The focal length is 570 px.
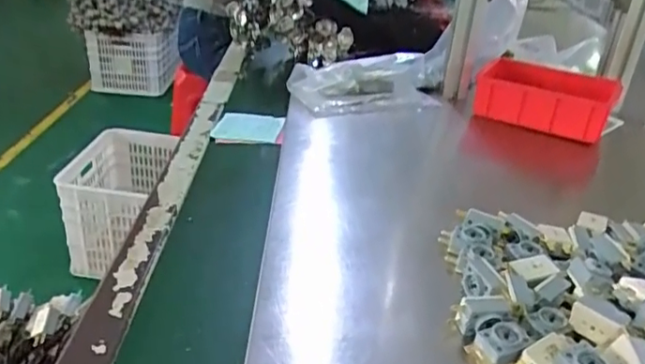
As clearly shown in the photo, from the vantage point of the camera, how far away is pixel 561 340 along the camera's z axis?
1.369ft

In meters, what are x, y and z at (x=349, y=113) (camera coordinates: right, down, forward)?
(0.041, -0.107, 0.882)

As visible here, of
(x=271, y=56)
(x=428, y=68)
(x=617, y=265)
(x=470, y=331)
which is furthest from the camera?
(x=271, y=56)

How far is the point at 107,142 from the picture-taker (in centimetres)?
187.2

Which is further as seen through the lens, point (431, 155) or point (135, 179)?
point (135, 179)

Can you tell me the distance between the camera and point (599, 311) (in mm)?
443

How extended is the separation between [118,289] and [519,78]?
2.210 ft

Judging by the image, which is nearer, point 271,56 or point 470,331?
point 470,331

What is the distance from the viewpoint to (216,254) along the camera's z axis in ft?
1.83

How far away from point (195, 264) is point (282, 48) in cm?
63.2

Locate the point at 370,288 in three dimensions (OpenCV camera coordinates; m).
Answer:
(0.042, 0.093, 0.497)

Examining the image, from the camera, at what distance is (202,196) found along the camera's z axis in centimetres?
66.1

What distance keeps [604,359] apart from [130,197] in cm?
141.4

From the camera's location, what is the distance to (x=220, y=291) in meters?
0.50

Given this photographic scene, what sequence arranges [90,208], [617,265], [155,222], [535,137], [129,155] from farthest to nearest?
[129,155] > [90,208] > [535,137] > [155,222] > [617,265]

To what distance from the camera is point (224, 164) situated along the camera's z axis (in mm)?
763

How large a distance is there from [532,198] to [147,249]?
756mm

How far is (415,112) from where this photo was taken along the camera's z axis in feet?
3.07

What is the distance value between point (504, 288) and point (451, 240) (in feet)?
0.29

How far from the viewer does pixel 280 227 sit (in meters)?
0.60

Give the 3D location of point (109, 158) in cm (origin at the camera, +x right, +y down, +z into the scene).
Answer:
(-73.3, -8.2, 195.1)

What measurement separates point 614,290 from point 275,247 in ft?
0.98

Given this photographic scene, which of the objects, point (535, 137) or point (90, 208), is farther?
point (90, 208)
